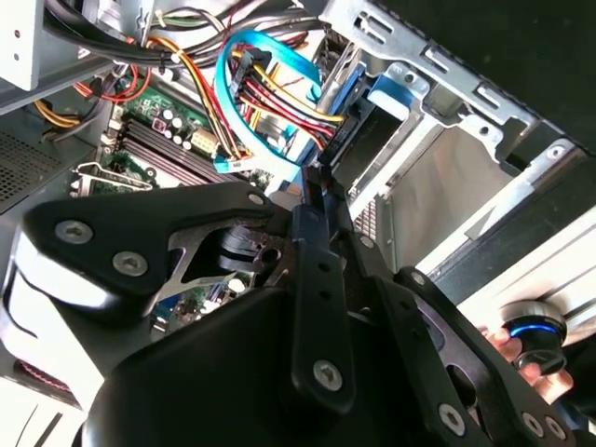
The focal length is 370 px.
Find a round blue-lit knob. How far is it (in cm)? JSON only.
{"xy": [533, 321], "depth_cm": 38.0}
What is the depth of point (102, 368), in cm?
6.1
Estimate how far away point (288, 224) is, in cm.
12.1
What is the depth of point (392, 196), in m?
0.324
